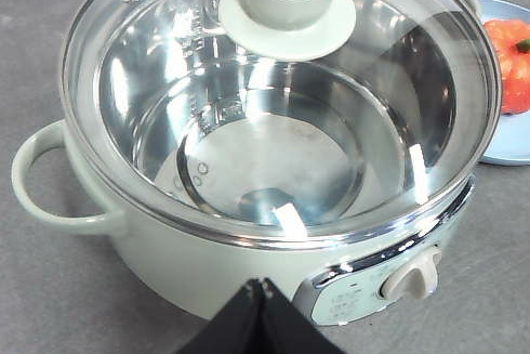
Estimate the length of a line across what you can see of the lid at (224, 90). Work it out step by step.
True size ~ 23.5 cm
Edge pixels: (63, 88), (497, 94)
Size in the image = sqrt((497 - 63)**2 + (94 - 88)**2) = 434 px
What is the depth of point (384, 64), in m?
0.33
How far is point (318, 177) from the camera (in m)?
0.35
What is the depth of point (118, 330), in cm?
33.1
